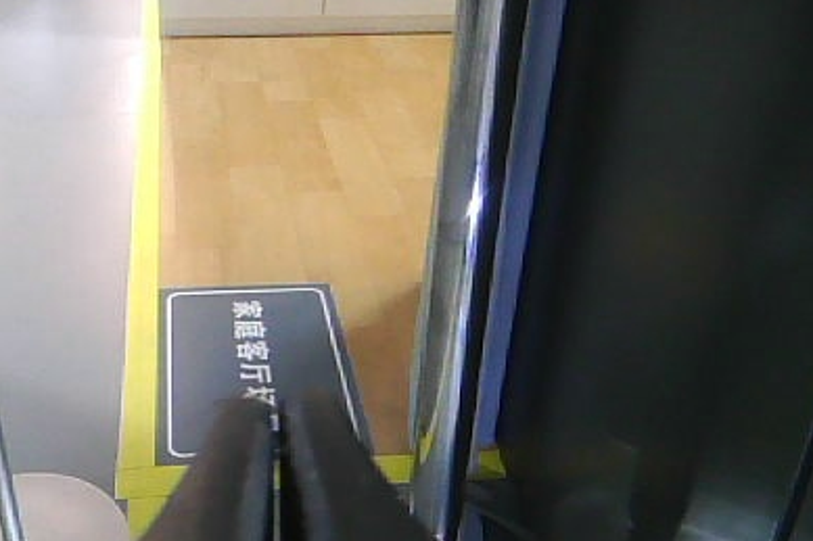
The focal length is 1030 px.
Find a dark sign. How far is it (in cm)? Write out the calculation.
Pixel: (266, 343)
Edge pixels: (163, 376), (351, 370)
Size in pixels = √((351 - 163)² + (376 - 370)²) = 188 px
Actual size ≈ 29.3 cm
Depth = focal length × actual size / size in pixels = 1030 × 29.3 / 188 = 160.5 cm
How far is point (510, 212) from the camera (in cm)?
121.6
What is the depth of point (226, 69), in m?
2.766
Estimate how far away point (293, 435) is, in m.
0.104
